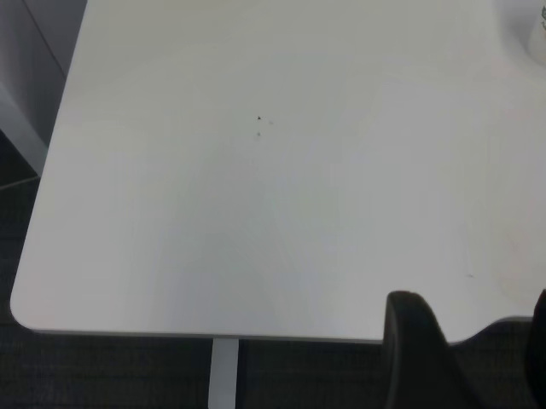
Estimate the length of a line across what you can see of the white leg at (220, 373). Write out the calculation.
True size ~ 6.1 cm
Edges: (210, 373), (237, 374)
Size in the image = sqrt((237 - 210)**2 + (374 - 373)**2) = 27 px
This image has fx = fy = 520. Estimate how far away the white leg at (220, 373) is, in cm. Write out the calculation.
Distance = focal length * true size / size in the image = 520 * 6.1 / 27 = 117.5 cm
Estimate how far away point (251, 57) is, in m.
0.61
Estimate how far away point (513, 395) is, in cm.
118.9
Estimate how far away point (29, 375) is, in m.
1.23
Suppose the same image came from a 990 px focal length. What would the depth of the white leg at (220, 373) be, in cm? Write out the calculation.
Distance = focal length * true size / size in the image = 990 * 6.1 / 27 = 223.7 cm
